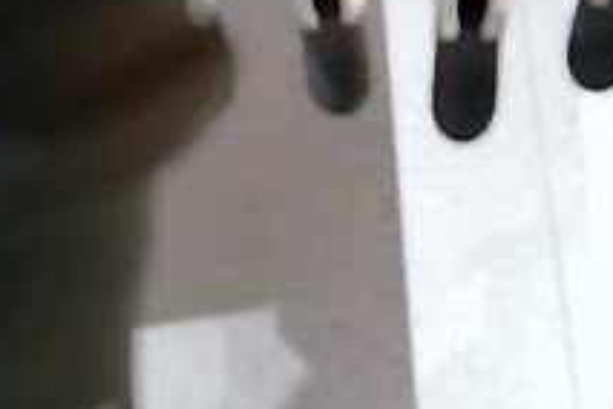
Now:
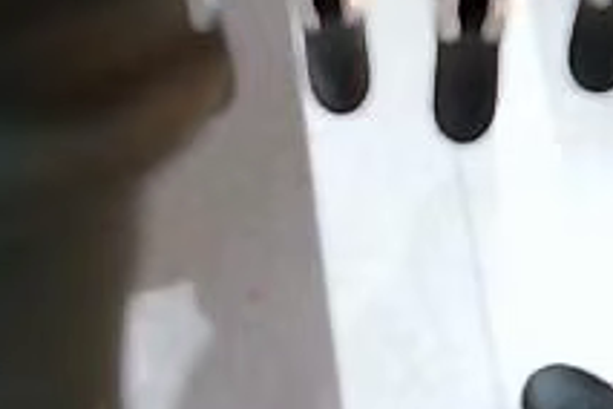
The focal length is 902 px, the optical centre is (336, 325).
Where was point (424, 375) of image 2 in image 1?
out of view
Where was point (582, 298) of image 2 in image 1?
out of view
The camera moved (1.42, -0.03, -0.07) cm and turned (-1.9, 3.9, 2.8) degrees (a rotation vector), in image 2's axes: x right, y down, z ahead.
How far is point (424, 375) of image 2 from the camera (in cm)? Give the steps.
In image 1: out of view, so can't triangulate
Depth by eye ≈ 65.9 cm
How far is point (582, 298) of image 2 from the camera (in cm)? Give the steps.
In image 1: out of view, so can't triangulate
Depth by eye ≈ 63.2 cm
